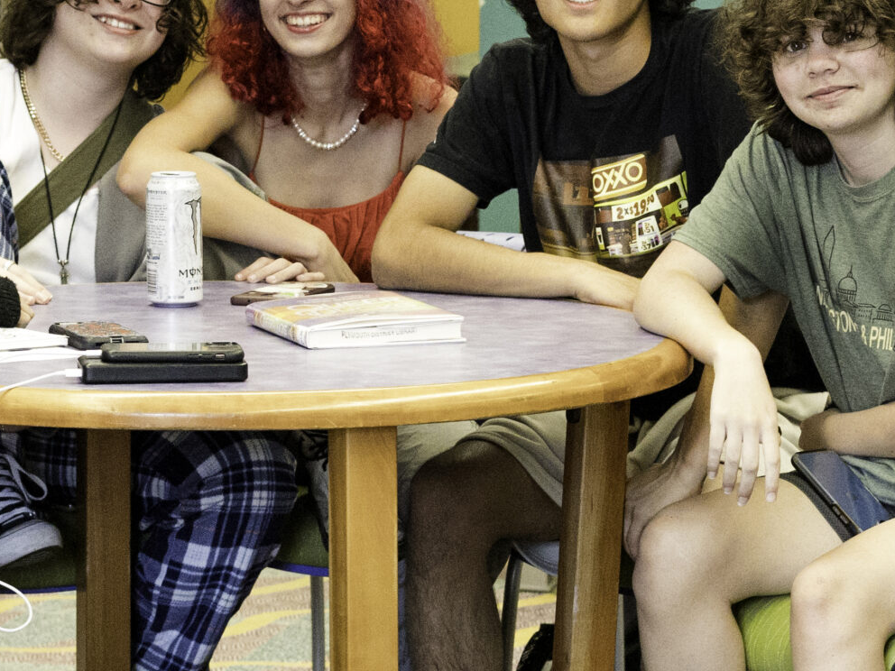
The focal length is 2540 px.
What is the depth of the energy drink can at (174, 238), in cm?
287.5
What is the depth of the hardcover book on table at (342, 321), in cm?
264.6
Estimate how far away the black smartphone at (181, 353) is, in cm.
241.4
